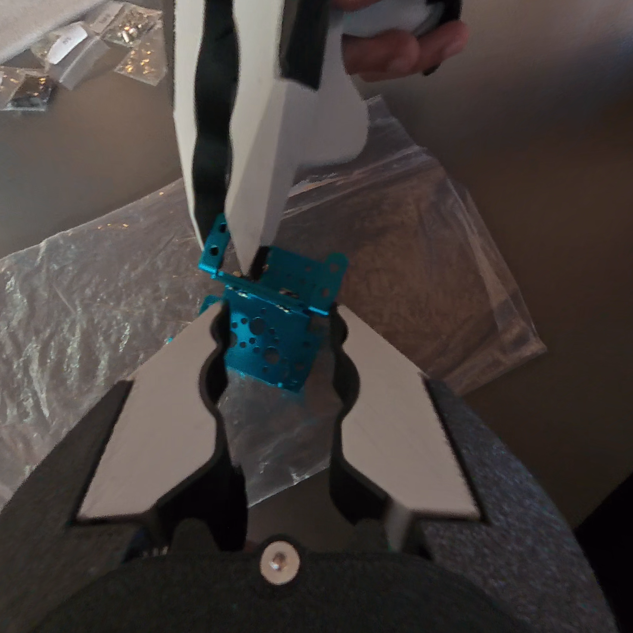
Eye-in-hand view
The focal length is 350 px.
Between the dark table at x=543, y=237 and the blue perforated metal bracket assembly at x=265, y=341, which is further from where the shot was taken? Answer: dark table
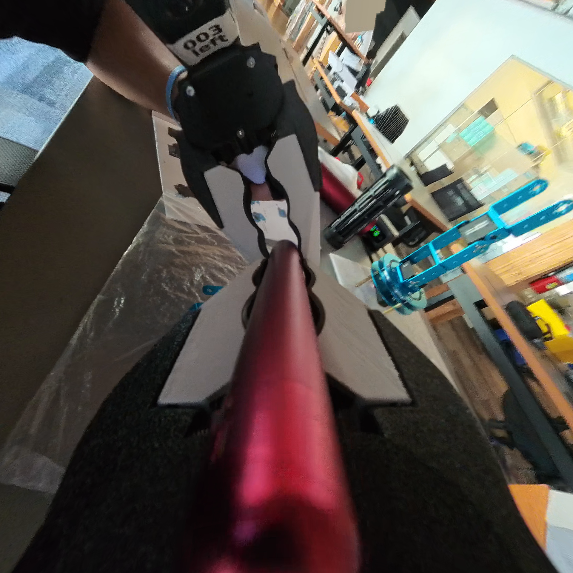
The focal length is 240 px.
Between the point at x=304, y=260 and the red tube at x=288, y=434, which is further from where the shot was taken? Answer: point at x=304, y=260
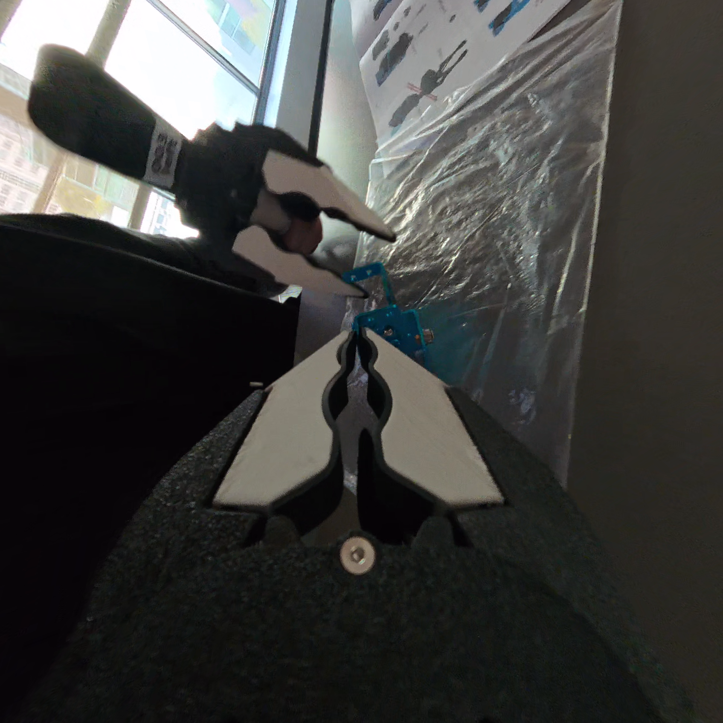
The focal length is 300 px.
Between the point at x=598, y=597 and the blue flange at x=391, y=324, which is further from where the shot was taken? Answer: blue flange at x=391, y=324
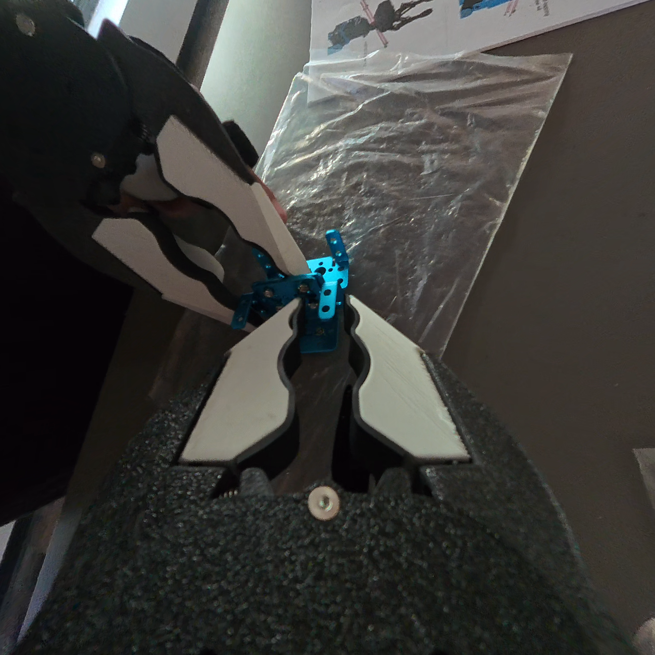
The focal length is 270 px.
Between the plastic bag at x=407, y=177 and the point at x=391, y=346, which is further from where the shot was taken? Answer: plastic bag at x=407, y=177
